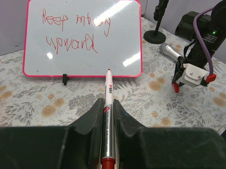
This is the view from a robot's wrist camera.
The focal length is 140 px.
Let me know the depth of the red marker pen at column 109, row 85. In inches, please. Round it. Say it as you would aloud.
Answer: six inches
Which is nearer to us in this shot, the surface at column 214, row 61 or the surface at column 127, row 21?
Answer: the surface at column 127, row 21
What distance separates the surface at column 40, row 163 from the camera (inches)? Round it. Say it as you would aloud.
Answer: one inch
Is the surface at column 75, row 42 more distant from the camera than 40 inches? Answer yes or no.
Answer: no
